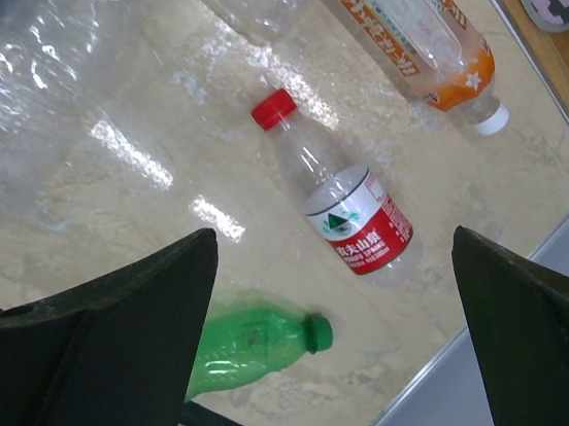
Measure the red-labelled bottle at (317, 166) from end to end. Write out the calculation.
Actual size ~ 17.3 cm
Edge pixels: (266, 99), (403, 278)
Size in pixels = sqrt((403 - 266)**2 + (278 - 99)**2) = 225 px
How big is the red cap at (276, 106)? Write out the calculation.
Actual size ~ 3.1 cm
Edge pixels: (256, 122), (291, 96)
Size in pixels = sqrt((291 - 256)**2 + (122 - 96)**2) = 44 px
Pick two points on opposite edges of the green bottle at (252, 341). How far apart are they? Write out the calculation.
Actual size ~ 5.5 cm
Edge pixels: (244, 310), (262, 376)
Size in pixels = sqrt((262 - 244)**2 + (376 - 310)**2) = 68 px
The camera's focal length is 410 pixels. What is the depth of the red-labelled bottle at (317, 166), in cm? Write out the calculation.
Depth = focal length * actual size / size in pixels = 410 * 17.3 / 225 = 31.5 cm
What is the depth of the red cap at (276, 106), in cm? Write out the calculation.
Depth = focal length * actual size / size in pixels = 410 * 3.1 / 44 = 28.9 cm
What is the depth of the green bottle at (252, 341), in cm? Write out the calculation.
Depth = focal length * actual size / size in pixels = 410 * 5.5 / 68 = 33.2 cm
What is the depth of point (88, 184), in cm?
30.2
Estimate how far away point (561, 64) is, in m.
0.373
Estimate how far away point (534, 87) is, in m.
0.388
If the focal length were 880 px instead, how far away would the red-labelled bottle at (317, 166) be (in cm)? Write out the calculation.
Depth = focal length * actual size / size in pixels = 880 * 17.3 / 225 = 67.7 cm
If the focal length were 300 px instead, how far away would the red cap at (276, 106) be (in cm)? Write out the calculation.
Depth = focal length * actual size / size in pixels = 300 * 3.1 / 44 = 21.1 cm
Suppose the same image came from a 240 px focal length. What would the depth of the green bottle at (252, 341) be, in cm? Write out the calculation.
Depth = focal length * actual size / size in pixels = 240 * 5.5 / 68 = 19.4 cm
